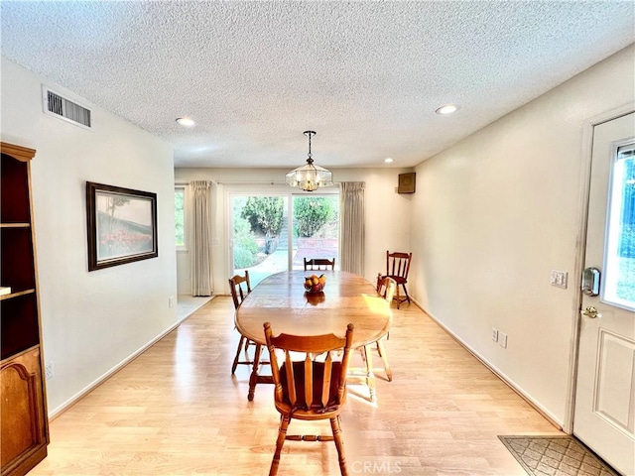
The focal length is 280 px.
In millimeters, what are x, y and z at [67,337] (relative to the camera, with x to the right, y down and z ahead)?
(-1919, 767, 2156)

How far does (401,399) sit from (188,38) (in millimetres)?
2862

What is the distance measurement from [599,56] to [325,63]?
1615mm

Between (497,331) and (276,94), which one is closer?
(276,94)

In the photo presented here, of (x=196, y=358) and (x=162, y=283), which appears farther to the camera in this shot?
(x=162, y=283)

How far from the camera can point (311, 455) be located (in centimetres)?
173

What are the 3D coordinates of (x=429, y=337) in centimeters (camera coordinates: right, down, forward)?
(139, 124, 349)

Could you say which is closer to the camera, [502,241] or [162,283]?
[502,241]

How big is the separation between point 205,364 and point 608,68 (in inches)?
150

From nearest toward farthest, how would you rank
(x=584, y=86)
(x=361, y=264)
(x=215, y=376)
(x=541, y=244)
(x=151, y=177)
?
(x=584, y=86) → (x=541, y=244) → (x=215, y=376) → (x=151, y=177) → (x=361, y=264)

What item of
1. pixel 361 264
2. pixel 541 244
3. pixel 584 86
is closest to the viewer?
pixel 584 86

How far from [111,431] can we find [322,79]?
2.83 metres

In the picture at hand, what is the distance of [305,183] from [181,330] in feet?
8.25

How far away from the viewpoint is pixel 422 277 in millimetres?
4719

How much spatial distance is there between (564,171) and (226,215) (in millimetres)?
4832

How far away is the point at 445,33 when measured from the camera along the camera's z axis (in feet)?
4.86

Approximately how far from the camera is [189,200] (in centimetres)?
526

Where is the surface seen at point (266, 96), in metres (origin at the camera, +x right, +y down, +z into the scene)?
(-0.41, -1.13, 2.24)

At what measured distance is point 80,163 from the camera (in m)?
2.27

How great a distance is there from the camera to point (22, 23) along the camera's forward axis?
4.73 feet

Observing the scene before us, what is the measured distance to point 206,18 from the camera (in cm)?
139

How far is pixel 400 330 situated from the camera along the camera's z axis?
3.71 metres

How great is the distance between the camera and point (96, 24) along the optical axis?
4.72 ft
